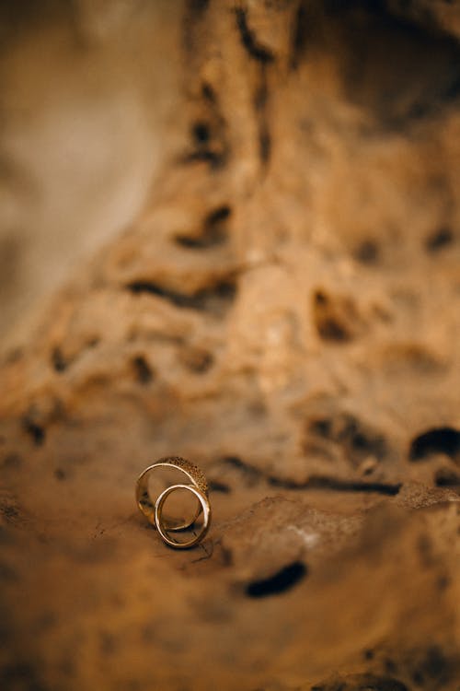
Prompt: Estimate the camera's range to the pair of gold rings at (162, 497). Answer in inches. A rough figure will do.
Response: It's about 7 in away.

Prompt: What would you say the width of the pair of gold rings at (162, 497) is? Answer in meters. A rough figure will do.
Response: Somewhere near 0.02 m.

